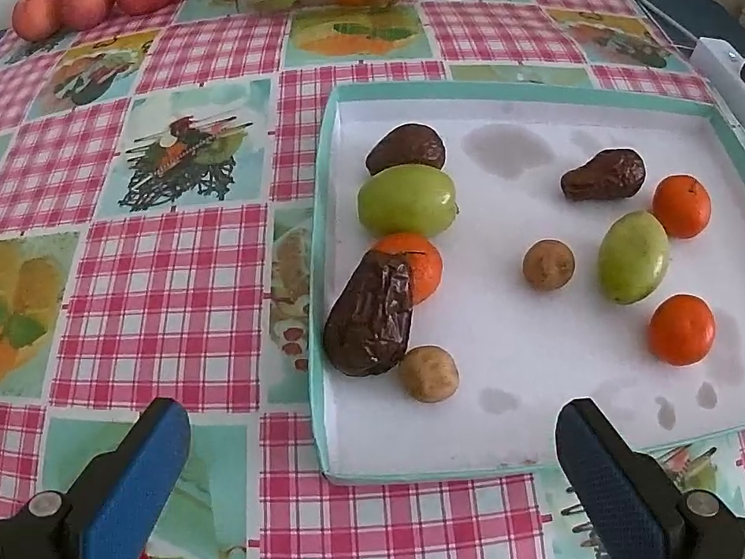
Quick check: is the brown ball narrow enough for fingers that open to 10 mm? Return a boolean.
false

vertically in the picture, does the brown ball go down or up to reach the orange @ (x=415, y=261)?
up

